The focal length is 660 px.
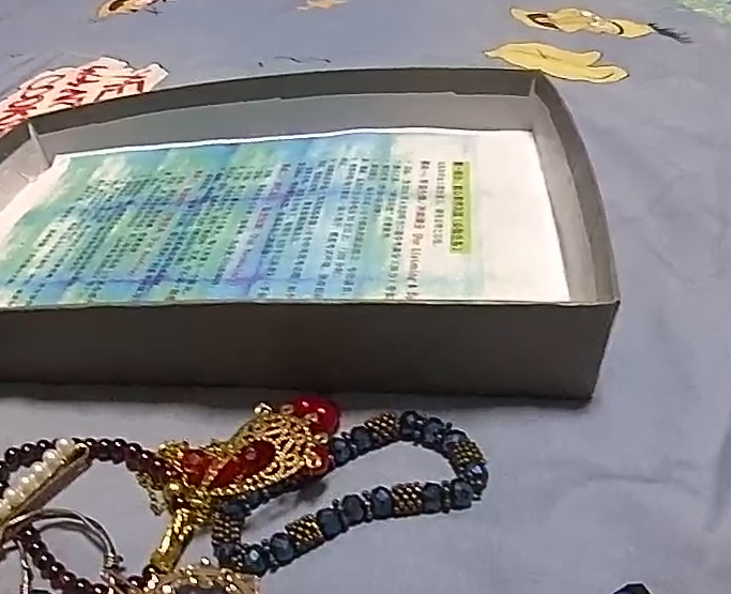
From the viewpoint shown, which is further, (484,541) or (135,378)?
(135,378)

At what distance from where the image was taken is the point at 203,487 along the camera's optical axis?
0.159 meters

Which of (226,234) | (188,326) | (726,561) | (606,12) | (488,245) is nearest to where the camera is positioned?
(726,561)

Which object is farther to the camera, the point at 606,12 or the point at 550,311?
the point at 606,12

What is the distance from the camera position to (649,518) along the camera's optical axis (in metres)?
0.143

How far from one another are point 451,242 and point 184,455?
131 millimetres

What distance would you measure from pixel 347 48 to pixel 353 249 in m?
0.268

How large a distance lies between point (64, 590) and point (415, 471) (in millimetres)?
101

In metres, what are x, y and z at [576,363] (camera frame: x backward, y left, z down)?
(-0.175, -0.058, 0.017)

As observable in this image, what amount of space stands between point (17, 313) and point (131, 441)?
2.19 inches

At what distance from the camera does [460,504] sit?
155 millimetres

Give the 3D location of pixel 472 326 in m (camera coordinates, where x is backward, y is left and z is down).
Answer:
(-0.171, -0.028, 0.007)

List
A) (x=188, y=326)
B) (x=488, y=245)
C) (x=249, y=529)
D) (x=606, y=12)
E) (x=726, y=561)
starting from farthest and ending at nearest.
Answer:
1. (x=606, y=12)
2. (x=488, y=245)
3. (x=188, y=326)
4. (x=249, y=529)
5. (x=726, y=561)

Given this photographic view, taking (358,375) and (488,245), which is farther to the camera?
(488,245)

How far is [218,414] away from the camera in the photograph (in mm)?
192

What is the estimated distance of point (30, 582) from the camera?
0.510ft

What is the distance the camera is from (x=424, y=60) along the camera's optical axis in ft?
1.414

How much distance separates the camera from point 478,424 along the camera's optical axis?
0.179 metres

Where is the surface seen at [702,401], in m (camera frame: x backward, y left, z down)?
(-0.182, -0.104, 0.028)

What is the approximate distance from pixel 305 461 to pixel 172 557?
0.139 ft

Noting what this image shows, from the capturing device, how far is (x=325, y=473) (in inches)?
6.74

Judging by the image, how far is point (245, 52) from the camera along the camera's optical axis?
48.2 centimetres

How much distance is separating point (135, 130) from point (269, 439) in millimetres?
249
